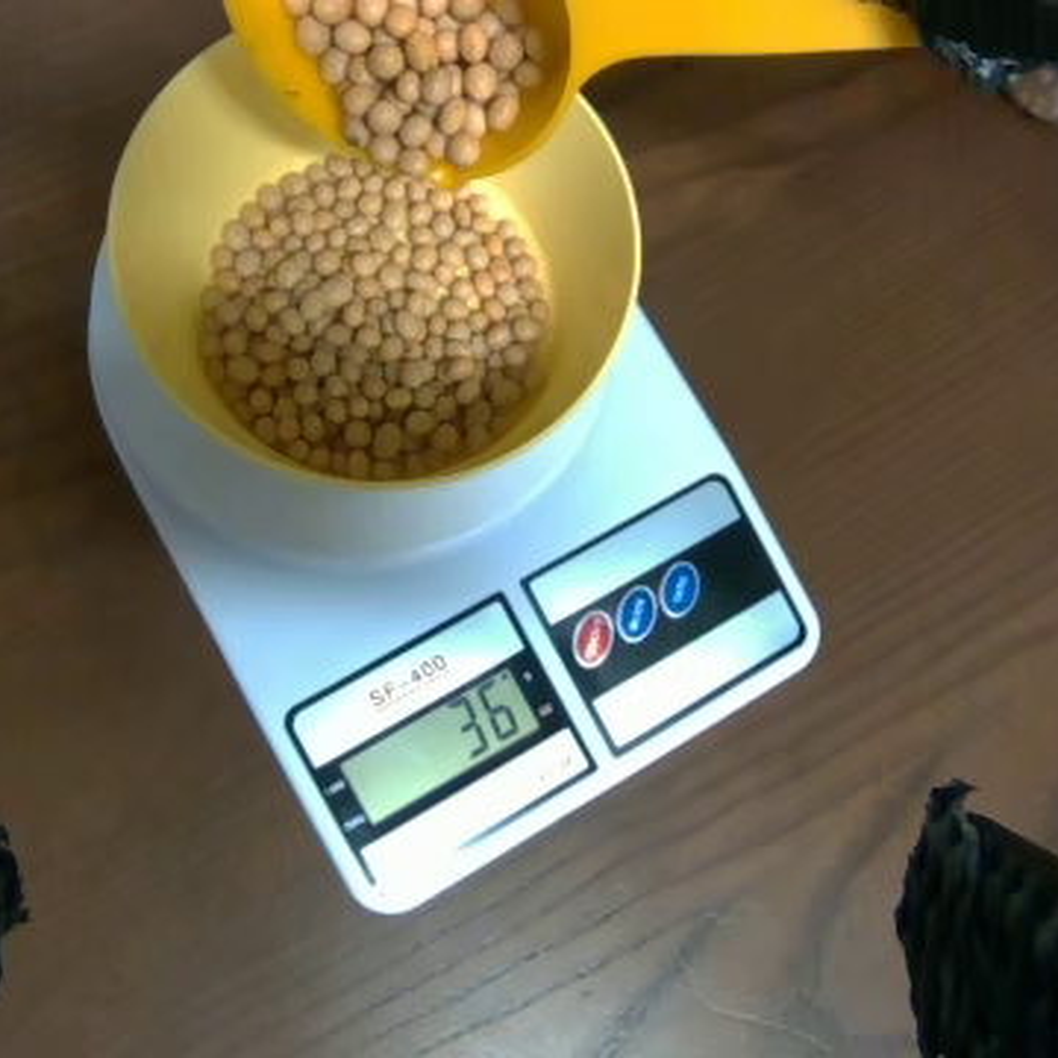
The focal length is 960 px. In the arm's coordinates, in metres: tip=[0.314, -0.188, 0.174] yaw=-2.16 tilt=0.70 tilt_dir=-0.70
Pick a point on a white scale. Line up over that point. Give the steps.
White scale: pixel (489, 692)
Where the gripper would land: (402, 804)
Gap right in the picture ≈ 0.023 m
Gap up in the picture ≈ 0.030 m
Picture right, in the arm's axes = (cos(yaw), sin(yaw)) = (cos(-2.16), sin(-2.16)) = (-0.556, -0.831)
Picture up, in the arm's axes = (-sin(yaw), cos(yaw)) = (0.831, -0.556)
Move = gap right × picture right + gap up × picture up = 0.023 × (-0.556, -0.831) + 0.030 × (0.831, -0.556) = (0.012, -0.036) m
Goal = tip + move = (0.314, -0.188) + (0.012, -0.036) = (0.326, -0.224) m
Length of the move = √(0.012² + (-0.036)²) = 0.038 m
Already lined up (within 0.02 m)? 0.038 ≥ 0.02, so no
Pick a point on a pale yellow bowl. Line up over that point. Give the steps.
Pale yellow bowl: pixel (374, 310)
Where the gripper would land: (402, 804)
Gap right in the picture ≈ -0.010 m
Gap up in the picture ≈ 0.125 m
Picture right, in the arm's axes = (cos(yaw), sin(yaw)) = (cos(-2.16), sin(-2.16)) = (-0.556, -0.831)
Picture up, in the arm's axes = (-sin(yaw), cos(yaw)) = (0.831, -0.556)
Move = gap right × picture right + gap up × picture up = -0.010 × (-0.556, -0.831) + 0.125 × (0.831, -0.556) = (0.109, -0.061) m
Goal = tip + move = (0.314, -0.188) + (0.109, -0.061) = (0.423, -0.249) m
Length of the move = √(0.109² + (-0.061)²) = 0.125 m
Already lined up (within 0.02 m)? 0.125 ≥ 0.02, so no
